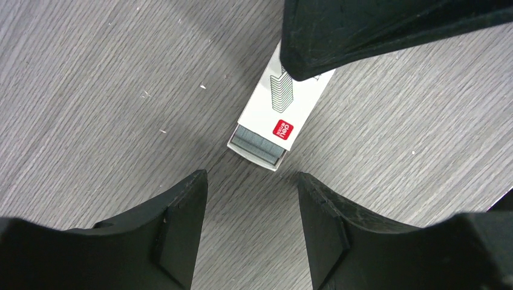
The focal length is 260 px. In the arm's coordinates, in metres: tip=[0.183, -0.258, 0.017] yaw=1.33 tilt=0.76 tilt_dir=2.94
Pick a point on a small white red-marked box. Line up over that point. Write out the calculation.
Small white red-marked box: at (284, 98)
Where the gripper would land: (251, 175)
Error right in the picture ≈ 0.018 m
Error up in the picture ≈ 0.044 m
Picture right, in the arm's axes = (cos(yaw), sin(yaw)) = (cos(1.33), sin(1.33)) = (0.238, 0.971)
Picture up, in the arm's axes = (-sin(yaw), cos(yaw)) = (-0.971, 0.238)
Move = error right × picture right + error up × picture up = 0.018 × (0.238, 0.971) + 0.044 × (-0.971, 0.238) = (-0.038, 0.028) m
Target = tip + move = (0.183, -0.258) + (-0.038, 0.028) = (0.145, -0.230) m
Length of the move = √((-0.038)² + 0.028²) = 0.047 m
Lined up before moving (within 0.02 m)? 0.047 ≥ 0.02, so no
